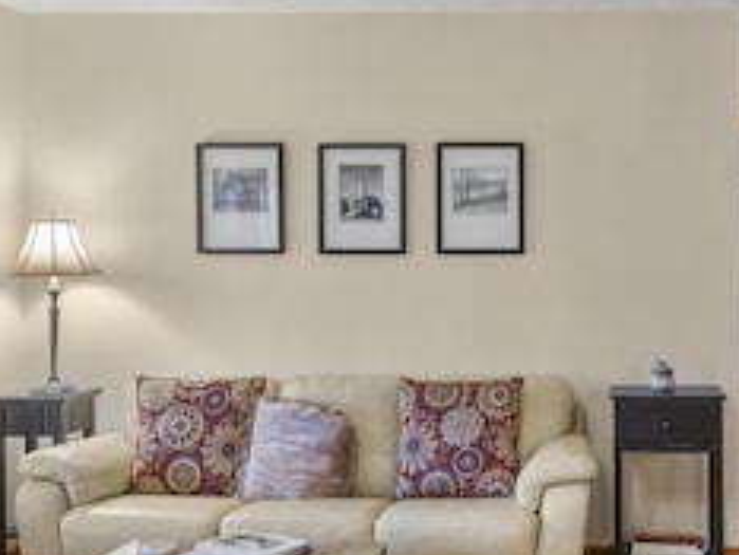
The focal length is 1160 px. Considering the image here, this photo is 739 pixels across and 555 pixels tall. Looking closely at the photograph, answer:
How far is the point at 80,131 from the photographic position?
5.53 m

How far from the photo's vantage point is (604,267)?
16.3 ft

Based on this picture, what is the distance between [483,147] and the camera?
5.09 m

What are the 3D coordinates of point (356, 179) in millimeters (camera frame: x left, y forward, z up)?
(37, 5222, 428)

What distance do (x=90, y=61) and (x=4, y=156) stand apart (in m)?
0.55

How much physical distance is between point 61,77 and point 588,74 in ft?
7.65

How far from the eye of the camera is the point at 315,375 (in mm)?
5104

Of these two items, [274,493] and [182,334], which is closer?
[274,493]

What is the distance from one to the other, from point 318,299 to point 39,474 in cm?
138

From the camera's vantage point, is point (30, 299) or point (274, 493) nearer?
point (274, 493)

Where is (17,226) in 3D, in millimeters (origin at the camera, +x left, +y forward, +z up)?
(1500, 5529, 216)

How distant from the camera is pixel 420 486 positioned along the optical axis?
15.0 ft

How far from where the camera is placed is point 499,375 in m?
5.04

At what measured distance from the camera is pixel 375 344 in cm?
520

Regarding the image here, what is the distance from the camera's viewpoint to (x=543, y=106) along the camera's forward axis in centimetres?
505

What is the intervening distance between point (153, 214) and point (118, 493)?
52.2 inches

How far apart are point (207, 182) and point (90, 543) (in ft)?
5.66

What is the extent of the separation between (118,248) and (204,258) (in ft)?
1.27

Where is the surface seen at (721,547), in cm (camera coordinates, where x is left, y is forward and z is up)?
(-140, 445, -108)

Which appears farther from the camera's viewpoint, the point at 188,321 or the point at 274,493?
the point at 188,321

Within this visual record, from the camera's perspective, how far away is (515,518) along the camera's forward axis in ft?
13.5
